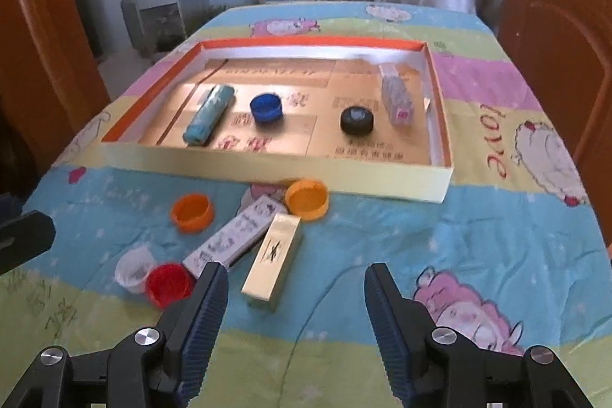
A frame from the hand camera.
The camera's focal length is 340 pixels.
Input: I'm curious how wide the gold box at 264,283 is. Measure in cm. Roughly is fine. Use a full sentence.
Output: The width of the gold box at 264,283 is 2 cm.
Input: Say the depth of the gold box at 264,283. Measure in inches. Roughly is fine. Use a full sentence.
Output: The camera sees the gold box at 264,283 at a depth of 7 in.
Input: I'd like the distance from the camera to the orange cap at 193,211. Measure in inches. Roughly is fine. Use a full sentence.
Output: The depth of the orange cap at 193,211 is 10 in.
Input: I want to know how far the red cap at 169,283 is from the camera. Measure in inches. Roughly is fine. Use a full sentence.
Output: From the viewpoint of this photo, the red cap at 169,283 is 8 in away.
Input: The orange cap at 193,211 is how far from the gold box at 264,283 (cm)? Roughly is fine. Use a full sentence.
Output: A straight line from the gold box at 264,283 to the orange cap at 193,211 would be 9 cm long.
